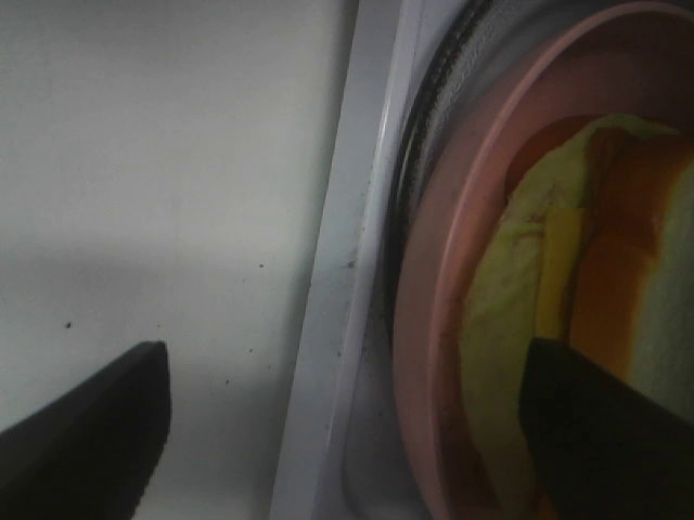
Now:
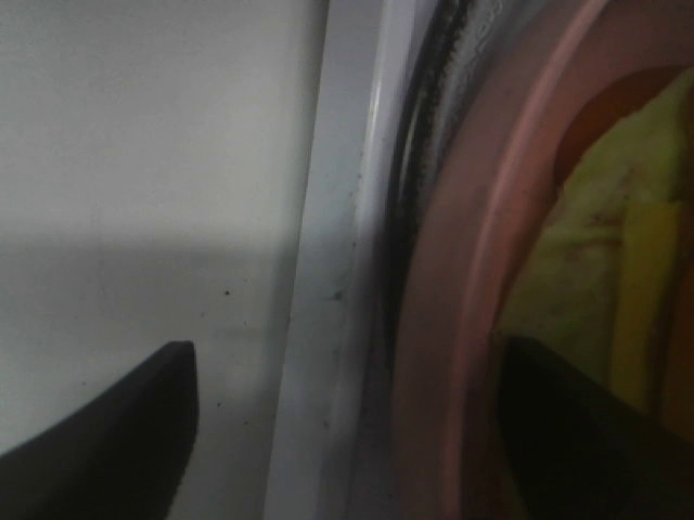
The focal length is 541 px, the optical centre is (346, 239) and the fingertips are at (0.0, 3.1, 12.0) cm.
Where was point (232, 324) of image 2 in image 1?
[264, 290]
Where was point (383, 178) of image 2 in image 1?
[386, 185]
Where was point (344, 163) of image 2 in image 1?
[358, 171]
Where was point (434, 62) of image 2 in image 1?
[423, 108]
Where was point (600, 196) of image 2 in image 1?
[534, 202]
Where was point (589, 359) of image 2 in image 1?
[523, 314]
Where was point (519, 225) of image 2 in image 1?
[481, 221]
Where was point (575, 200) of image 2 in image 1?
[518, 205]
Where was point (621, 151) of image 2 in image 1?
[548, 172]
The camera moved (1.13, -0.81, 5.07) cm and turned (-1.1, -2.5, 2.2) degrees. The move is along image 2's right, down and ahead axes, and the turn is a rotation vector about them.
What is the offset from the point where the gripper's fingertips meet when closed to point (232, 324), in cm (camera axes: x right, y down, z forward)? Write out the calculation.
Same point in image 1: (264, 290)
Lens distortion: small
With the camera's turn undone = (264, 290) rotated by (1.1, 2.5, -2.2) degrees = (290, 282)
Disparity in x = 290 - 232 = 58 px
Pixels from centre = 290 - 346 = -56 px
Depth = (focal length * move right - pixels from centre * move ahead) / disparity = (541 * 1.13 - (-56) * 5.07) / 58 = (611.33 - (-283.92)) / 58 = 895.25 / 58 = 15.4 cm
Right of the camera = (x - centre x) * depth / focal length = (232 - 346) * 15.4 / 541 = -3.2 cm
Down from the camera = (y - centre y) * depth / focal length = (324 - 239) * 15.4 / 541 = 2.4 cm
From the fingertips = (right, down, depth) - fingertips = (-3.2, 2.4, 15.4) - (0.0, 3.1, 12.0) = (-3.2, -0.7, 3.4) cm
Is that point where the fingertips would close? no
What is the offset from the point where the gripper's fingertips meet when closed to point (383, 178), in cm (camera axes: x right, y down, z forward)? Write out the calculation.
Same point in image 1: (386, 185)
Lens distortion: small
With the camera's turn undone = (386, 185) rotated by (1.1, 2.5, -2.2) degrees = (408, 172)
Disparity in x = 408 - 383 = 25 px
Pixels from centre = 408 - 346 = 62 px
Depth = (focal length * move right - pixels from centre * move ahead) / disparity = (541 * 1.13 - 62 * 5.07) / 25 = (611.33 - 314.34) / 25 = 296.99 / 25 = 11.9 cm
Right of the camera = (x - centre x) * depth / focal length = (383 - 346) * 11.9 / 541 = 0.8 cm
Down from the camera = (y - centre y) * depth / focal length = (178 - 239) * 11.9 / 541 = -1.3 cm
From the fingertips = (right, down, depth) - fingertips = (0.8, -1.3, 11.9) - (0.0, 3.1, 12.0) = (0.8, -4.4, -0.1) cm
Is that point where the fingertips would close? no
